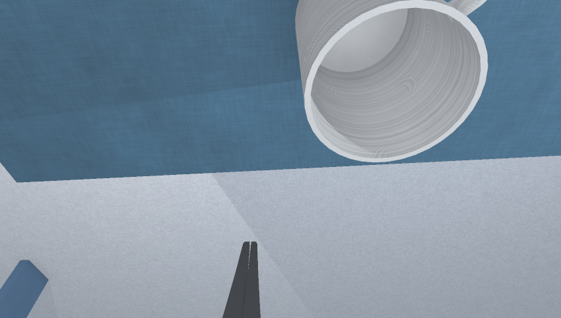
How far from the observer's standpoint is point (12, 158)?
329mm

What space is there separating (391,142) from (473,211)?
134.9 cm

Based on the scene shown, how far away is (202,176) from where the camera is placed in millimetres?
1184

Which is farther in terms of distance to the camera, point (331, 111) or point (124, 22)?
point (124, 22)

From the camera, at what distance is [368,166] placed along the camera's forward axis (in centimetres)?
115.6

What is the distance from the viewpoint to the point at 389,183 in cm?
121.2

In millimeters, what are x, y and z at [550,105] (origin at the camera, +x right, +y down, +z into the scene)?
(243, -48, 292)

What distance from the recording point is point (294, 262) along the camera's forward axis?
1547 millimetres

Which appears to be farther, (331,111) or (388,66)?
(388,66)

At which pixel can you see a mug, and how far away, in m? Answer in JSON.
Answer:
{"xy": [388, 73], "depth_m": 0.241}

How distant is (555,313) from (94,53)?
2.60m

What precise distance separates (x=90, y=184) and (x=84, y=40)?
111.8cm

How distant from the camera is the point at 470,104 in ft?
0.53

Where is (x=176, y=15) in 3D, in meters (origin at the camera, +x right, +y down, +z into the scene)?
(-0.077, -0.106, 0.241)

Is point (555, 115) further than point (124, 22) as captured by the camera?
Yes

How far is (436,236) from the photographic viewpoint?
142.2cm

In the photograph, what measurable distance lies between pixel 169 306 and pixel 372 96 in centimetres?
194.2

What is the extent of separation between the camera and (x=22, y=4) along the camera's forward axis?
23.6 centimetres
